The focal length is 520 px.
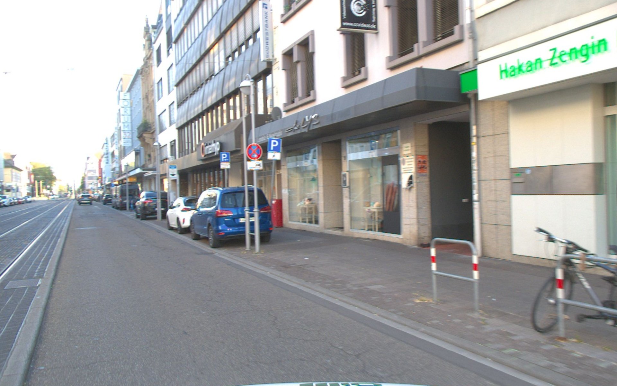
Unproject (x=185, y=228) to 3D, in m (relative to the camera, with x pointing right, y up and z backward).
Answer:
(-5.16, -1.50, -20.96)

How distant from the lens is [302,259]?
11688 mm

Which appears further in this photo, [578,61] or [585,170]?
[585,170]

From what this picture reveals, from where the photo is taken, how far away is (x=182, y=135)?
42394 mm

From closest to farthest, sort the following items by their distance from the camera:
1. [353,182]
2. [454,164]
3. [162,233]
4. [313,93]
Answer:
1. [454,164]
2. [353,182]
3. [313,93]
4. [162,233]

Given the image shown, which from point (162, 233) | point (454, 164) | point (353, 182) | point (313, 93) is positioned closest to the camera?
point (454, 164)

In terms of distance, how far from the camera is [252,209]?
50.2 ft

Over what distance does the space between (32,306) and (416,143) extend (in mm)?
9109

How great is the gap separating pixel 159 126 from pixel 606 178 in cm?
4975

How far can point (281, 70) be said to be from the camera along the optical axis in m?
21.4

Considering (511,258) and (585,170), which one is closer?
(585,170)

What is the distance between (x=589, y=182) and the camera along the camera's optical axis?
8.65m

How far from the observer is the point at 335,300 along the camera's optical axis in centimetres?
756

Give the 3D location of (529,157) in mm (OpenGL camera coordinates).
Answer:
(4062, 575, -9775)

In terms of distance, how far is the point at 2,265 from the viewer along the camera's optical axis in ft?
38.7

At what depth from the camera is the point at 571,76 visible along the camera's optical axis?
8.24 m

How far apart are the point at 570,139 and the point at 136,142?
70.4 metres

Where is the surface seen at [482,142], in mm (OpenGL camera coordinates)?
(3550, 952, -10910)

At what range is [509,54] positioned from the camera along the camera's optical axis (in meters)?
9.19

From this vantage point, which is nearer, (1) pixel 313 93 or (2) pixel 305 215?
(1) pixel 313 93

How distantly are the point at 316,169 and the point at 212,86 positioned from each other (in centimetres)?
1446

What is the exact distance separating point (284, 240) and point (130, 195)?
40.4m

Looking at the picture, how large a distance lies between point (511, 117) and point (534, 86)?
119cm
